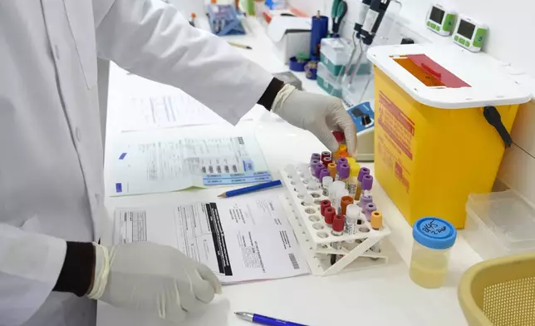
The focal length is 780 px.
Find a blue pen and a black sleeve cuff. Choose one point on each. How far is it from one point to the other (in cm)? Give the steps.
Blue pen: at (251, 189), depth ≈ 123.6 cm
Black sleeve cuff: at (76, 269), depth ≈ 95.6 cm
Gap across the image ≈ 22.7 cm
Depth gap = 123.6 − 95.6 = 28.0 cm
Total distance = √(gap across the image² + depth gap²) = √(22.7² + 28.0²) = 36.0 cm
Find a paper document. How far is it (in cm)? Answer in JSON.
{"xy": [222, 236], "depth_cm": 112.5}
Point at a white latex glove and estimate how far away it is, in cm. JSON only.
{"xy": [151, 280], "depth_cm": 97.8}
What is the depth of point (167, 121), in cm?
148.4
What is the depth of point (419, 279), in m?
1.046
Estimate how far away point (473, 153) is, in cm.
110.1
